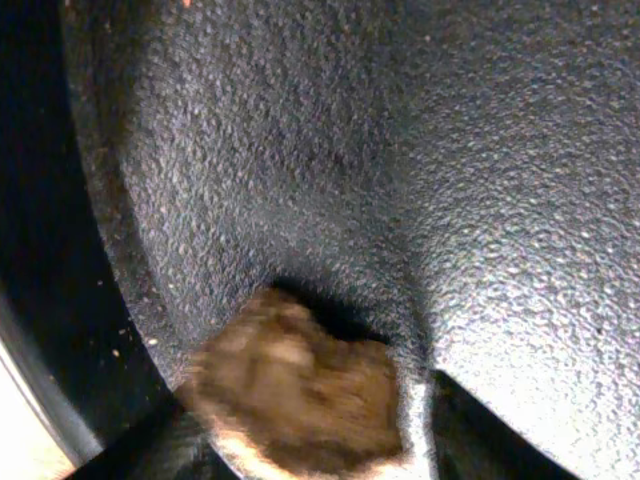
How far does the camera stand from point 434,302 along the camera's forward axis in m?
0.089

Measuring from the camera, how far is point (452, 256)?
0.280 ft

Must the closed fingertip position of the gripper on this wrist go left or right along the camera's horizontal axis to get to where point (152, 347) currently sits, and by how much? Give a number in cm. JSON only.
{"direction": "left", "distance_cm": 3.9}

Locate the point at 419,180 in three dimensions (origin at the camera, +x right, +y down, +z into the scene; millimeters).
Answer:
(19, -11, 81)

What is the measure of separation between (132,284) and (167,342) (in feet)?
0.054

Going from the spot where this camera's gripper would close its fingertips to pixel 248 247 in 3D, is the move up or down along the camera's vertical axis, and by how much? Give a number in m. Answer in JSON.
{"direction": "up", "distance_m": 0.032}

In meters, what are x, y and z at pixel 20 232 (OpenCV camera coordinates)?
(-0.055, -0.001, 0.079)

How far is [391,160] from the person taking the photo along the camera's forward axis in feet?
0.262

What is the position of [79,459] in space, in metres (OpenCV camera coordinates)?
(-0.052, 0.047, 0.093)

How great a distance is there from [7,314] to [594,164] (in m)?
0.108

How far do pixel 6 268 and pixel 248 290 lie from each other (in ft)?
0.147

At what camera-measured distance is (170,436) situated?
0.069m

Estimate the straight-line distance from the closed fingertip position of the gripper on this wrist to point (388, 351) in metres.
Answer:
0.018

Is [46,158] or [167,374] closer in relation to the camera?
[46,158]

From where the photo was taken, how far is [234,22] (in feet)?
0.235

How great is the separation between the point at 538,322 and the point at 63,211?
9.7 centimetres

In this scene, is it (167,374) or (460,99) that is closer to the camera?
(460,99)

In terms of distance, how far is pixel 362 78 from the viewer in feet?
0.243

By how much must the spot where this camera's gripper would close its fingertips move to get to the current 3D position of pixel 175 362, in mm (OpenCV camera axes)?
(-34, -4, 9)

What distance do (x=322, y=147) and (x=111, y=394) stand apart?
0.071 meters

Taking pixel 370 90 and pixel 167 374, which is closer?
pixel 370 90

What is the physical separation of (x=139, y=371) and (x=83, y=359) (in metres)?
0.014

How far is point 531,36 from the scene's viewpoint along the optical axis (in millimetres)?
69

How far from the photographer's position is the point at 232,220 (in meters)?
0.087

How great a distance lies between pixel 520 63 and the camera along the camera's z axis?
7.1cm
